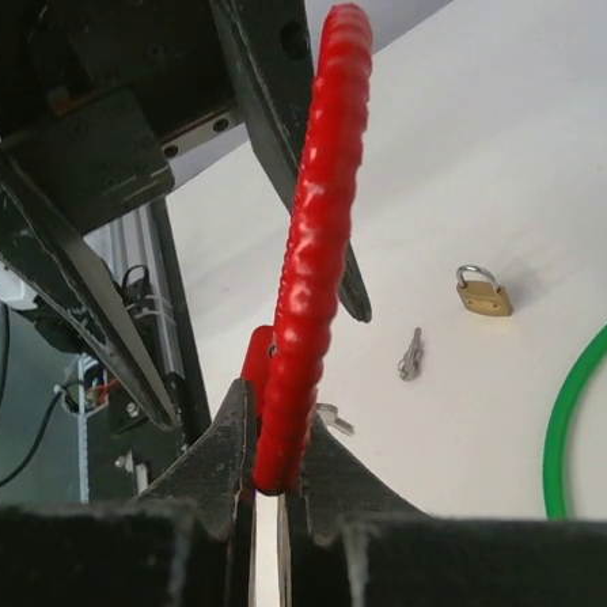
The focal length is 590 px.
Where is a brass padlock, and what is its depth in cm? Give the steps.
Pixel: (486, 302)
Edges: (458, 290), (505, 290)
Size in the image = 505 - 458 = 47 px
Real size ≈ 3.5 cm
Depth = focal length × real size / size in the image = 590 × 3.5 / 47 = 43.9 cm
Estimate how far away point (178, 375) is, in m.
0.603
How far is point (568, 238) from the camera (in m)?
0.465
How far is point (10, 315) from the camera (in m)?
0.840
